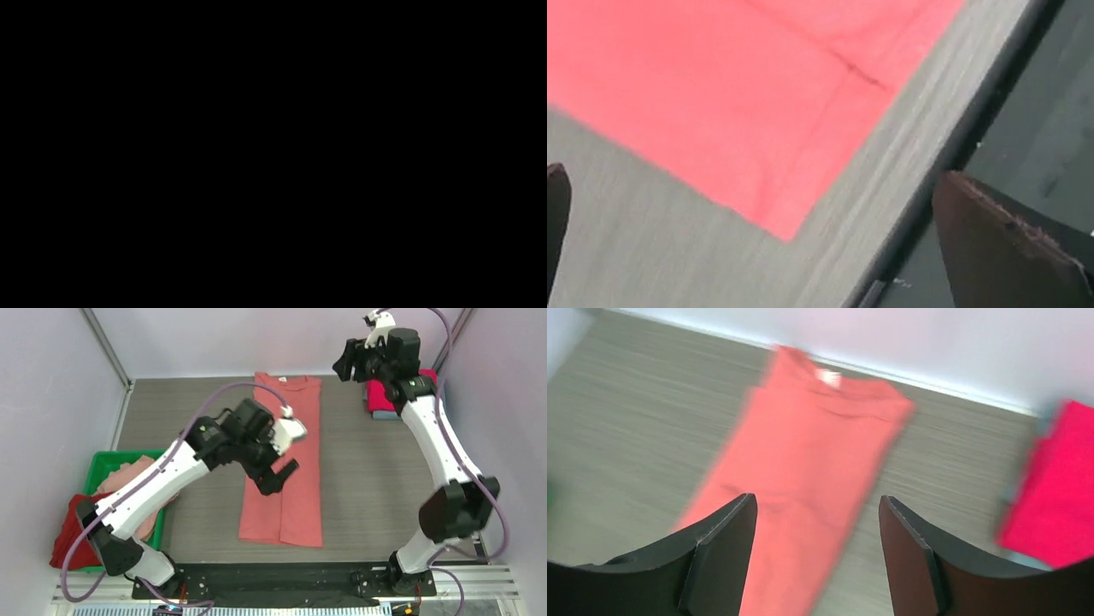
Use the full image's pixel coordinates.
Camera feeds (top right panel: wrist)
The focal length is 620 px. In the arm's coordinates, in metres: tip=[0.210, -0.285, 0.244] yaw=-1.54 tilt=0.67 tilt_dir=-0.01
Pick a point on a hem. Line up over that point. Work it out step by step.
Hem: at (886, 60)
Going straight down, the gripper lands at: (749, 53)
Offset right in the picture ≈ 0.086 m
Offset up in the picture ≈ -0.005 m
Picture right, in the arm's axes = (cos(yaw), sin(yaw)) = (cos(-1.54), sin(-1.54)) = (0.031, -1.000)
Picture up, in the arm's axes = (-sin(yaw), cos(yaw)) = (1.000, 0.031)
Move = offset right × picture right + offset up × picture up = 0.086 × (0.031, -1.000) + (-0.005) × (1.000, 0.031) = (-0.002, -0.086) m
Target = tip + move = (0.210, -0.285) + (-0.002, -0.086) = (0.208, -0.371) m
Distance to move = √((-0.002)² + (-0.086)²) = 0.086 m
Lined up before the move (within 0.02 m)? 0.086 ≥ 0.02, so no
